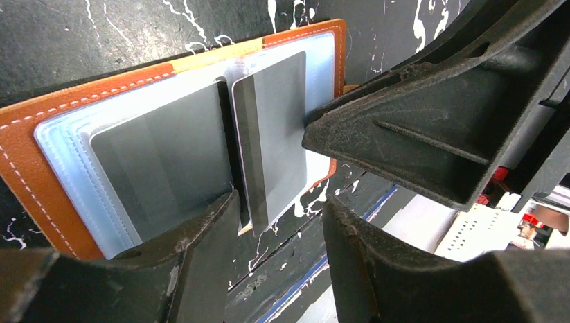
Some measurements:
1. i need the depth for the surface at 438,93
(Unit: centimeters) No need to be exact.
around 12 centimeters
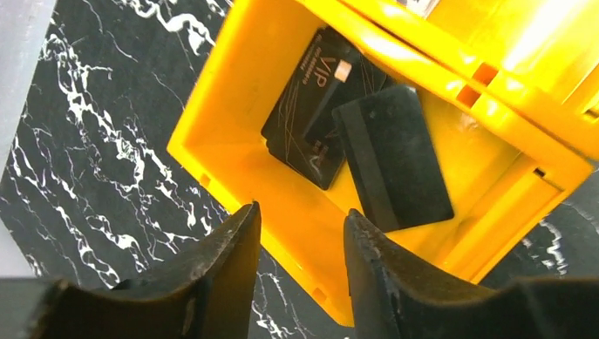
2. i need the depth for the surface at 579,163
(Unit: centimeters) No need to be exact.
around 16 centimeters
